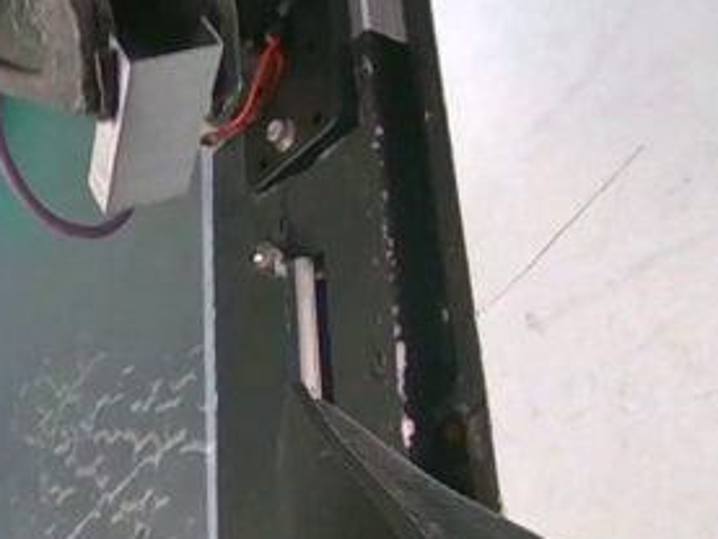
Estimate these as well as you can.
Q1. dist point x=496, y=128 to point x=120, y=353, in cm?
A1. 27.0

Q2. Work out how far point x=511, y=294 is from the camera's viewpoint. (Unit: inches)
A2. 15.1

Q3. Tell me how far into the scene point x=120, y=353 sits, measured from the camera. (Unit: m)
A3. 0.594

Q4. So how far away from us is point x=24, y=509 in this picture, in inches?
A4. 25.6

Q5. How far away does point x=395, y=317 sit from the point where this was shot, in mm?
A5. 423

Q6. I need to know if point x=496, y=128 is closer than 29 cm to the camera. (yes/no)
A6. No

